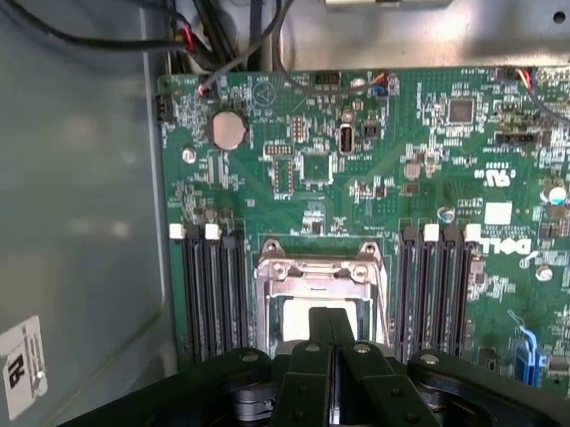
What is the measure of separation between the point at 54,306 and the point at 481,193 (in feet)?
0.66

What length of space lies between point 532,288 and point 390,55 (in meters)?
0.15

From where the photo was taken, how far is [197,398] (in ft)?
0.29

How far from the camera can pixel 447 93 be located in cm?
19.5

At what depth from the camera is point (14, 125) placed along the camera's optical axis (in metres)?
0.13

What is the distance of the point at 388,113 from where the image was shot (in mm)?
201

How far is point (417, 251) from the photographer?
0.21m

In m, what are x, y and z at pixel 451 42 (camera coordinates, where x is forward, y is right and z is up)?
(0.202, 0.088, 0.090)

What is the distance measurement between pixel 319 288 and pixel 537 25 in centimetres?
17.8

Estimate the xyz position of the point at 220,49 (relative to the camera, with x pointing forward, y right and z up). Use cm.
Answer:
(21.3, -3.5, 9.0)

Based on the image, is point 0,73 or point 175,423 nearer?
point 175,423

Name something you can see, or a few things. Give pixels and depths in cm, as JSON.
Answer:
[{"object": "cpu cover", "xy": [315, 269], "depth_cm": 21.9}, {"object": "green motherboard", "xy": [425, 165], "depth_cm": 20.4}]

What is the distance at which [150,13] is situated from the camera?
20.9cm

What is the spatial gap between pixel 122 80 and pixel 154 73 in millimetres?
29

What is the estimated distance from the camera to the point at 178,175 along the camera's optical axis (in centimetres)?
22.6

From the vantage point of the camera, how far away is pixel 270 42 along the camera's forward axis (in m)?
0.22

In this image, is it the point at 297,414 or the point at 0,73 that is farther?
the point at 0,73

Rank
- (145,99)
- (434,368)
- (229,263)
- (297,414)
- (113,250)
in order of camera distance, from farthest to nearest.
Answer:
(229,263)
(145,99)
(113,250)
(434,368)
(297,414)
